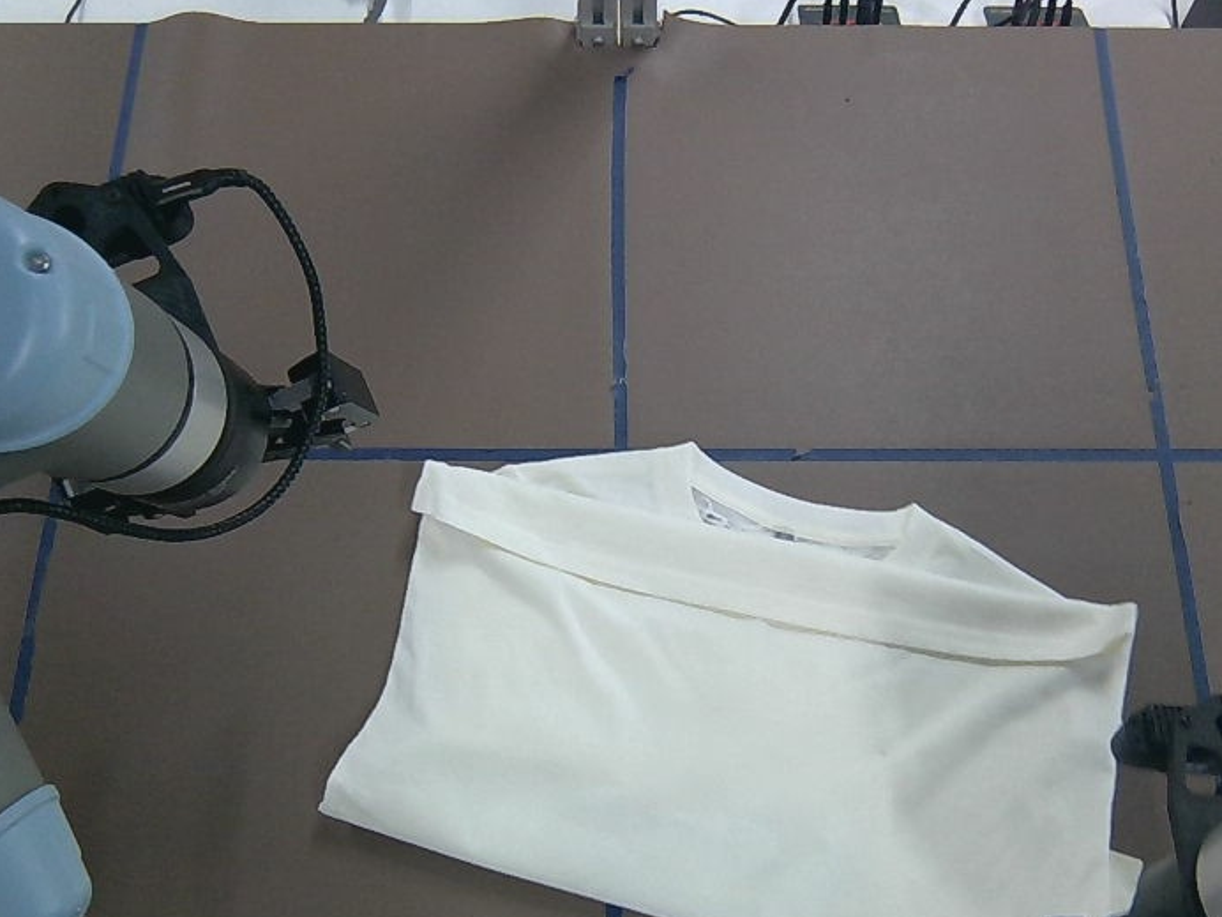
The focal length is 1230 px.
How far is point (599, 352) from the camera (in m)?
0.930
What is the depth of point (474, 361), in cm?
92.9
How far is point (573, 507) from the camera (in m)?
0.876
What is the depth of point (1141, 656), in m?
0.848
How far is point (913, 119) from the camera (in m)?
1.016
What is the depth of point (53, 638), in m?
0.847
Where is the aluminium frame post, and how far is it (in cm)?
(618, 7), 99.2 cm
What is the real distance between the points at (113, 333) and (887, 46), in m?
0.833
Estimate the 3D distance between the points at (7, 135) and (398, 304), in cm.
35.8
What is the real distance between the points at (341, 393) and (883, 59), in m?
0.667
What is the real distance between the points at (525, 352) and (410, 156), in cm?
20.3
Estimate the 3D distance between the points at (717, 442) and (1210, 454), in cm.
35.9
